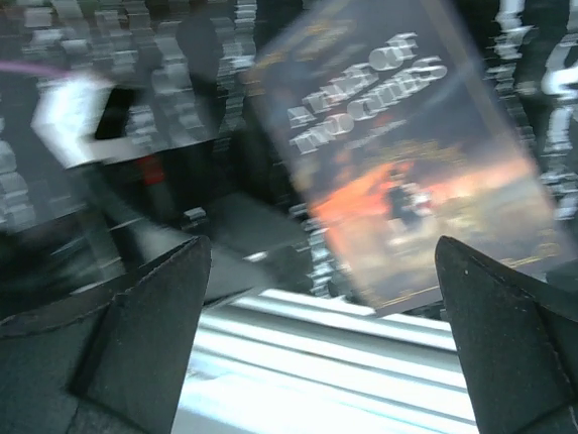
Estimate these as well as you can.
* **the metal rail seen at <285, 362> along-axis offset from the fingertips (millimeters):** 40
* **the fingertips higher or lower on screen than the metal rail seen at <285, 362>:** higher
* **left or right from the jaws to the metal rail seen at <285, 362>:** left
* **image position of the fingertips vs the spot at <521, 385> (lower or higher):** higher
